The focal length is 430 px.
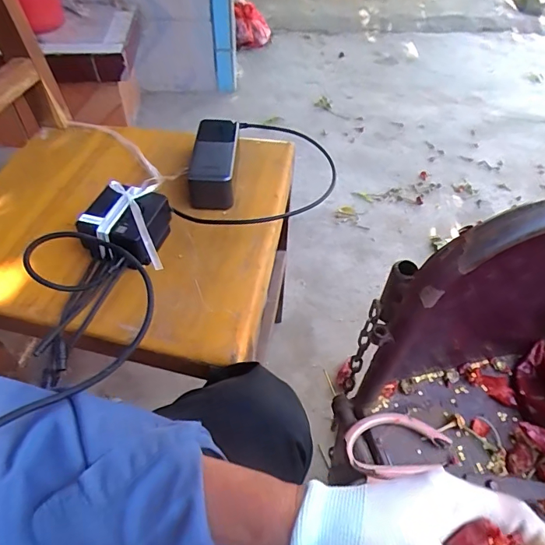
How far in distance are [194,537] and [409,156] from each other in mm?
1287

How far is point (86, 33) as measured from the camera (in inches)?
43.31

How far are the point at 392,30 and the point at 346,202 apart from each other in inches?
42.49

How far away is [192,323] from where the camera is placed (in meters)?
0.441

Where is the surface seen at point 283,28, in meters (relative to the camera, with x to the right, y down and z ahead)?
(0.047, -1.015, 1.806)

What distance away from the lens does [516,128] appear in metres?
1.512

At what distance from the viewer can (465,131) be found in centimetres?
144.8

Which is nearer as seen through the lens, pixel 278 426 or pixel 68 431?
pixel 68 431

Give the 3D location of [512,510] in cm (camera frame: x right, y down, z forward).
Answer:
(13.3, 13.2, 24.0)

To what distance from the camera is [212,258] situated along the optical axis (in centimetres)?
49.7

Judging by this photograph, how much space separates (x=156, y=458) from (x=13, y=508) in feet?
0.332

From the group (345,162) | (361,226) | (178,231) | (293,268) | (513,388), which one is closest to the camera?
(513,388)

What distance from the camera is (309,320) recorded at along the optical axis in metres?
0.961

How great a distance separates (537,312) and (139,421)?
35.8 centimetres

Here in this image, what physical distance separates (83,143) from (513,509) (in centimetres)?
63.3

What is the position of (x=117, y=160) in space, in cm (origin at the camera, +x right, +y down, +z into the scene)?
(-21.0, -15.2, 59.1)

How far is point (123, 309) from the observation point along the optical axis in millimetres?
447

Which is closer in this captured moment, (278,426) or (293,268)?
(278,426)

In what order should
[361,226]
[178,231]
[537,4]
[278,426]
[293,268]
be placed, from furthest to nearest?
1. [537,4]
2. [361,226]
3. [293,268]
4. [178,231]
5. [278,426]

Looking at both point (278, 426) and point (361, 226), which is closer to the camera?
point (278, 426)

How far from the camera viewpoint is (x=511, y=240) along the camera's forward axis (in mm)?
246

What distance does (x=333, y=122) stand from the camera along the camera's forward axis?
1.453m

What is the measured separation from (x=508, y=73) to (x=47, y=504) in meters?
2.022
